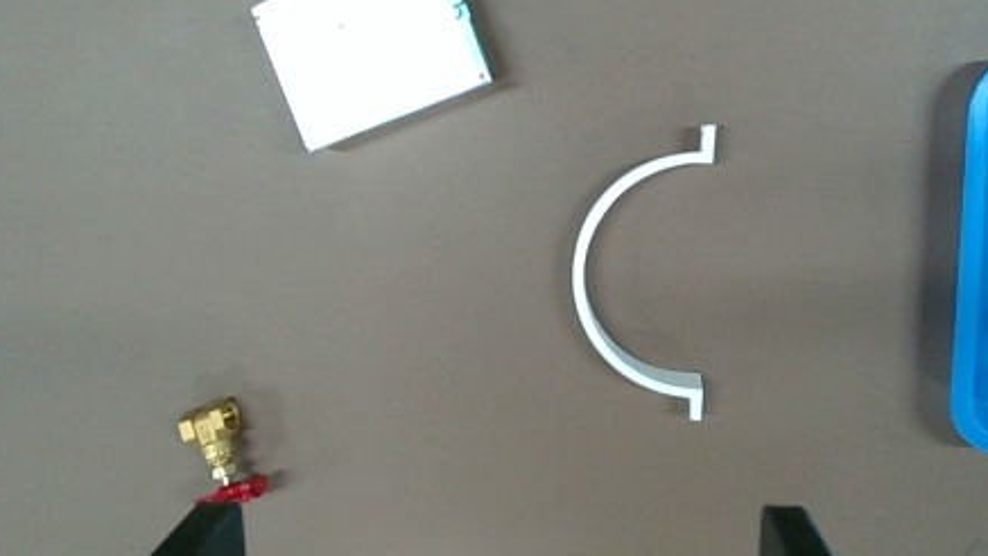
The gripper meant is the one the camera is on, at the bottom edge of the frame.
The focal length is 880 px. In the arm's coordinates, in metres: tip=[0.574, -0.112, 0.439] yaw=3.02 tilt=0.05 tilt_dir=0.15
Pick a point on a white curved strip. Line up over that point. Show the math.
White curved strip: at (677, 383)
Where the gripper would land: (574, 250)
Gap right in the picture ≈ 0.069 m
Gap up in the picture ≈ -0.093 m
Picture right, in the arm's axes = (cos(yaw), sin(yaw)) = (cos(3.02), sin(3.02)) = (-0.993, 0.121)
Picture up, in the arm's axes = (-sin(yaw), cos(yaw)) = (-0.121, -0.993)
Move = gap right * picture right + gap up * picture up = 0.069 * (-0.993, 0.121) + (-0.093) * (-0.121, -0.993) = (-0.057, 0.101) m
Goal = tip + move = (0.574, -0.112) + (-0.057, 0.101) = (0.517, -0.011) m
Distance to move = sqrt((-0.057)^2 + 0.101^2) = 0.116 m
Lined up before moving (within 0.02 m)? 0.116 >= 0.02, so no
